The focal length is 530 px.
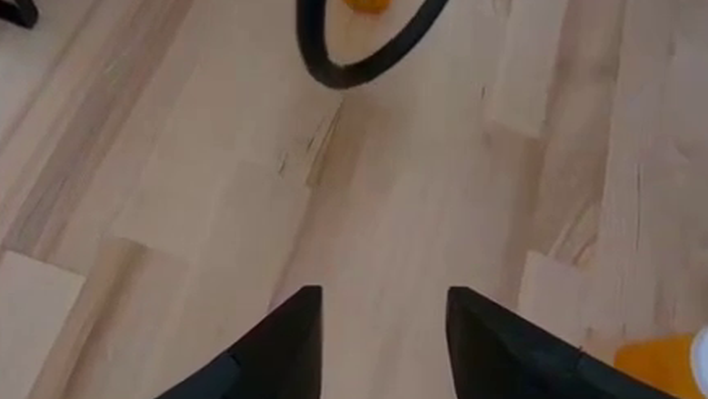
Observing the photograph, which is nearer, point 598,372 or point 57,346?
point 598,372

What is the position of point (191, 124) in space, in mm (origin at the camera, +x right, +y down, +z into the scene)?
(-95, -43, 307)

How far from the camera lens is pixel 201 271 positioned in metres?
0.28

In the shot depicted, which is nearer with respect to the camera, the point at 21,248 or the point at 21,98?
the point at 21,248

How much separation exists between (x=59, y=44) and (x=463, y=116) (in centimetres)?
25.1

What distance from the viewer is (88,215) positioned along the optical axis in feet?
0.91

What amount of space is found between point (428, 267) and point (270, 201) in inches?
3.95

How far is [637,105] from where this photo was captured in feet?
1.30

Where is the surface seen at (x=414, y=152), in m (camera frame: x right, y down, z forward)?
(0.038, -0.030, 0.336)

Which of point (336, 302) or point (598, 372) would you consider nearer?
point (598, 372)

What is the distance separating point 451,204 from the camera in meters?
0.33

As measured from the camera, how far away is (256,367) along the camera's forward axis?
6.9 centimetres

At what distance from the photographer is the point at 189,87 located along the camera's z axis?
0.32 metres

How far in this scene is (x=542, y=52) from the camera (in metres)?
0.39

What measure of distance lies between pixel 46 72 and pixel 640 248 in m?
0.38

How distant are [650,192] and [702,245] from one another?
0.164ft

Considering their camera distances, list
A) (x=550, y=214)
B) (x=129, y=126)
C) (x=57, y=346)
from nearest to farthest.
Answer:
(x=57, y=346)
(x=129, y=126)
(x=550, y=214)

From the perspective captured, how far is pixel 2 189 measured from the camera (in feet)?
0.89

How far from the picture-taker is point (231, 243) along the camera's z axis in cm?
28.9

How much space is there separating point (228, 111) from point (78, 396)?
0.17 metres

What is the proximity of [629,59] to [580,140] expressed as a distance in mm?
93

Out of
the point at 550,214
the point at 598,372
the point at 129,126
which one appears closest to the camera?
the point at 598,372

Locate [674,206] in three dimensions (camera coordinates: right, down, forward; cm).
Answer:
(22.5, 0.5, 37.1)
